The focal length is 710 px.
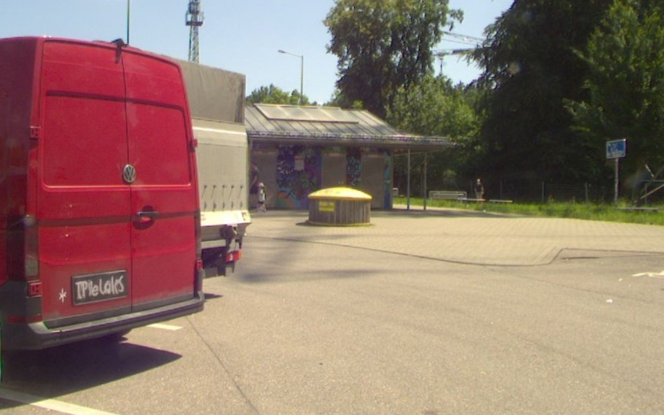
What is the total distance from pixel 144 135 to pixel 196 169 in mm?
710

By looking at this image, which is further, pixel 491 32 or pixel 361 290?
pixel 491 32

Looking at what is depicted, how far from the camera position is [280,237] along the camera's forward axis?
59.9ft

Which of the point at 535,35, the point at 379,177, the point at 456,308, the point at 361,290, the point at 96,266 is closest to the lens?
the point at 96,266

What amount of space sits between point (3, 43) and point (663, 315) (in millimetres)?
7379

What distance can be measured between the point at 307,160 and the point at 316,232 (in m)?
10.5

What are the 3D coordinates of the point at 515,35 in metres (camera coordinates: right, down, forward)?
(13.55, -12.45, 54.79)

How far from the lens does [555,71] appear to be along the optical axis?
52079 mm

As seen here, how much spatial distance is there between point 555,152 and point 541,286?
4190 cm

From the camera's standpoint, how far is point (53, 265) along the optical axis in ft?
15.7

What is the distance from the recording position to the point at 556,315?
8453 millimetres

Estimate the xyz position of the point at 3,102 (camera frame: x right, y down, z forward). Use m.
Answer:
(-2.34, -0.72, 4.82)

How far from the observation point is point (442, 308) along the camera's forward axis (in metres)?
8.81

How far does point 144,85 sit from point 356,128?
25.1m

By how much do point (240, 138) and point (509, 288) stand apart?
4329 mm

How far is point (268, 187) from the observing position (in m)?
29.0

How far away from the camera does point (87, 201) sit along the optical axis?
5.01 meters

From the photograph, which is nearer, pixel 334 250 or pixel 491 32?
pixel 334 250

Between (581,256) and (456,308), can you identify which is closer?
(456,308)

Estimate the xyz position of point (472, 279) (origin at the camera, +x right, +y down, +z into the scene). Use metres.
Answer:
(2.17, 1.07, 11.58)

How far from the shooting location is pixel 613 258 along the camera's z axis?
49.1 ft

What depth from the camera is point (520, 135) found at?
53.4 meters

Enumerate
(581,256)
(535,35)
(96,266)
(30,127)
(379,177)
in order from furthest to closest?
(535,35), (379,177), (581,256), (96,266), (30,127)
